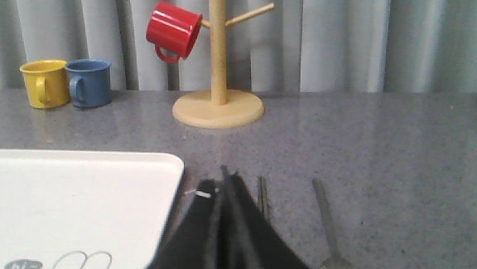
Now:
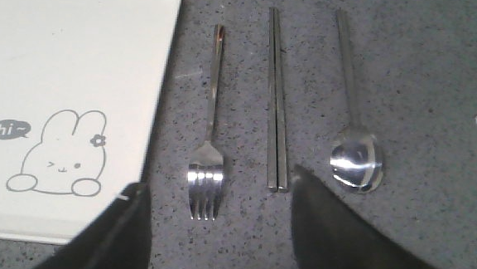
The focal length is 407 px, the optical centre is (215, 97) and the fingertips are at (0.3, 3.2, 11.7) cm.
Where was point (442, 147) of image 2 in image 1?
out of view
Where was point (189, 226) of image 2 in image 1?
out of view
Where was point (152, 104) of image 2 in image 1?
[154, 246]
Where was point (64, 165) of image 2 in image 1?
out of view
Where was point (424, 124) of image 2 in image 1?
[399, 262]
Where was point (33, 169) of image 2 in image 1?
out of view
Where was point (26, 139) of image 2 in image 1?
out of view
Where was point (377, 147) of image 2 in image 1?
out of view
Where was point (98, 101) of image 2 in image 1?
[105, 244]
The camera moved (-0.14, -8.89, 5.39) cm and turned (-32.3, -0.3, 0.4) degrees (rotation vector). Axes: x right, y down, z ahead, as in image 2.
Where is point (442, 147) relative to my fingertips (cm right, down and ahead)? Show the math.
In image 1: out of view, so can't triangulate
Depth by eye: about 29.7 cm
Right of the camera: about 16.4 cm
Down from the camera: about 3.6 cm
Offset = (right, down, depth) - fingertips = (16.4, 3.6, 29.7) - (0.3, 3.2, 11.7) = (16.1, 0.4, 18.0) cm
If I closed now, would that point be between the fingertips? no
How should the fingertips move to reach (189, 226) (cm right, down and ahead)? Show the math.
In image 1: out of view, so can't triangulate
Depth by eye: about 26.9 cm
Right of the camera = (x - centre x) * depth / focal length = (189 - 215) * 26.9 / 407 = -1.7 cm
Down from the camera = (y - centre y) * depth / focal length = (226 - 97) * 26.9 / 407 = 8.5 cm
Offset = (right, down, depth) - fingertips = (-1.7, 8.5, 26.9) - (0.3, 3.2, 11.7) = (-2.0, 5.3, 15.2) cm
If I closed now, would that point be between the fingertips? no
